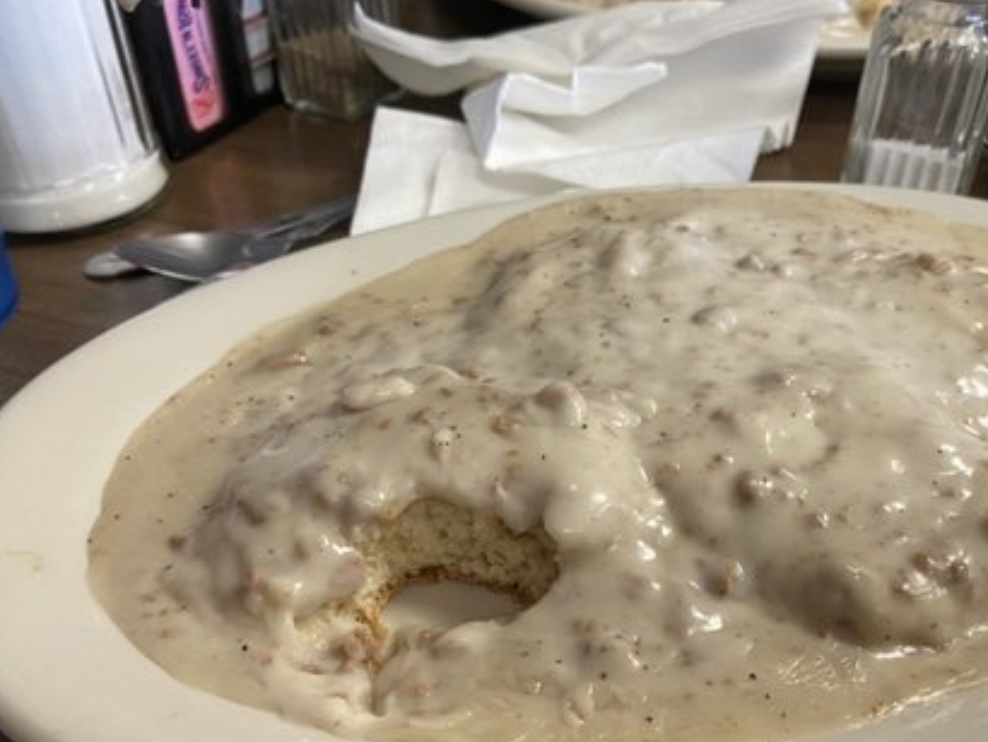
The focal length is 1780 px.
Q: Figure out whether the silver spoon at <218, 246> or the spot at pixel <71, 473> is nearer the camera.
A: the spot at pixel <71, 473>
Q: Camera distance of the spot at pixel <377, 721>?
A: 48.4 centimetres
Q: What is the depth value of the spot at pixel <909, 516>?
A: 51.1 centimetres
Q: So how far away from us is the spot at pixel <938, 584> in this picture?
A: 50.1 centimetres
